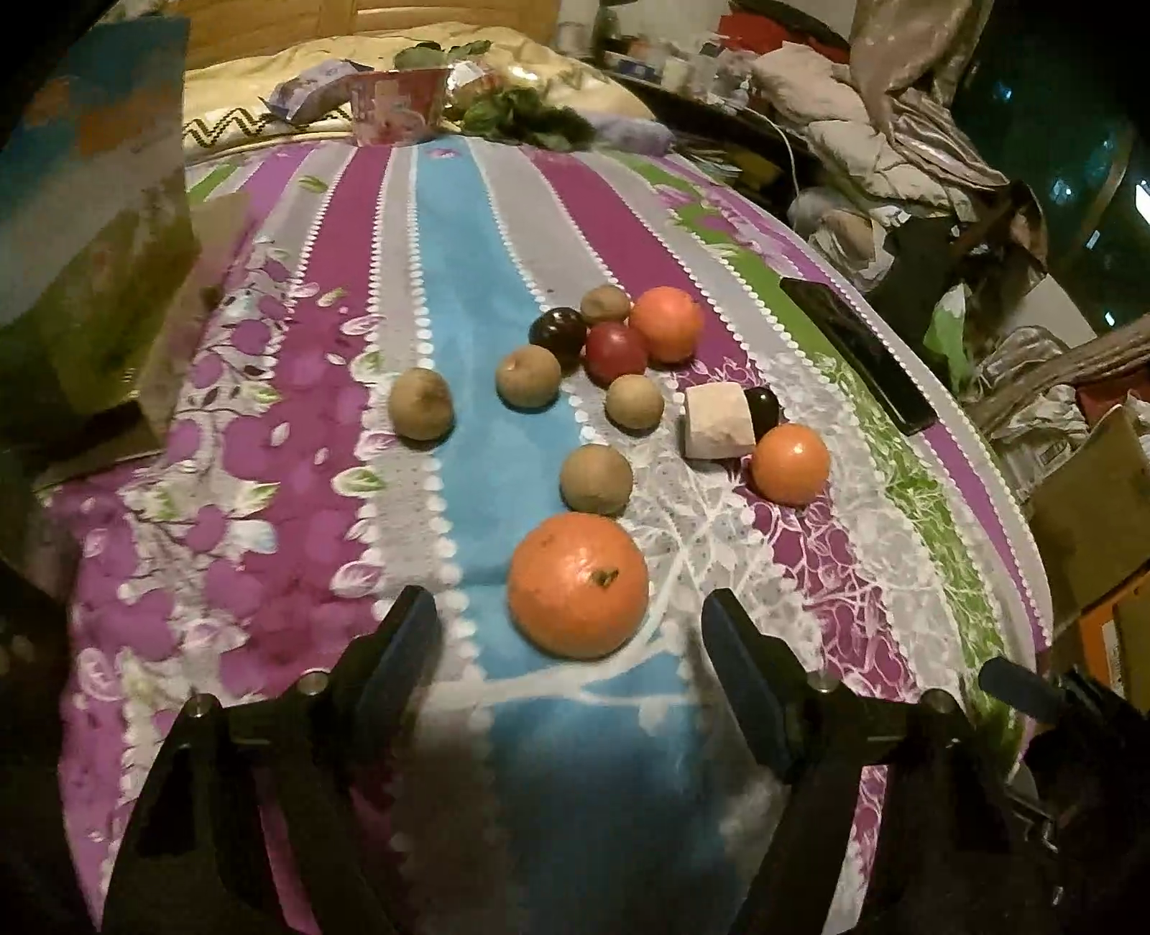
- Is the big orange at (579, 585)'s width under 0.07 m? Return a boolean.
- true
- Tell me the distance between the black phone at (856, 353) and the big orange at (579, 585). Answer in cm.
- about 28.9 cm
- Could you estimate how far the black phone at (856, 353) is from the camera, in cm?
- about 27.2 cm
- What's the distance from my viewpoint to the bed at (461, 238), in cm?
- about 25.0 cm
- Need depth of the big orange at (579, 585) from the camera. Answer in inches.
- about 4.5 in
